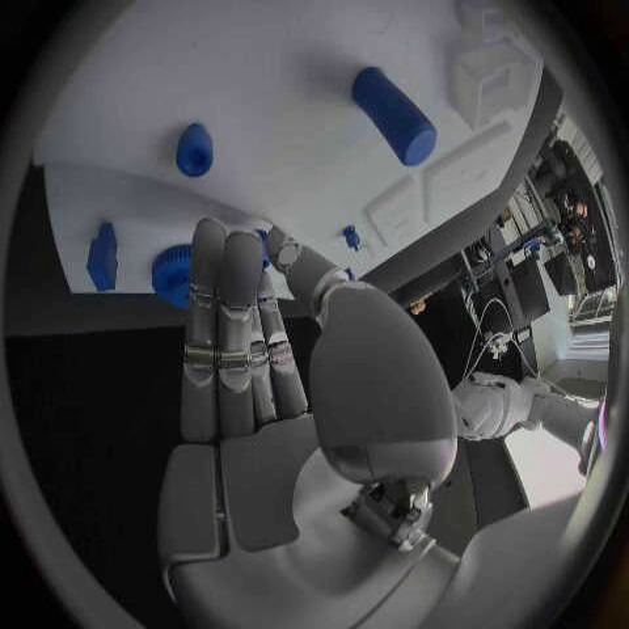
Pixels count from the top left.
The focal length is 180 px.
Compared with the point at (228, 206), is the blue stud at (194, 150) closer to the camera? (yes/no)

yes

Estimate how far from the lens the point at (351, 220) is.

Somewhere near 15.9 centimetres.

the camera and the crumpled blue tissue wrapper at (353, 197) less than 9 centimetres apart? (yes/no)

There isn't a crumpled blue tissue wrapper in this view.

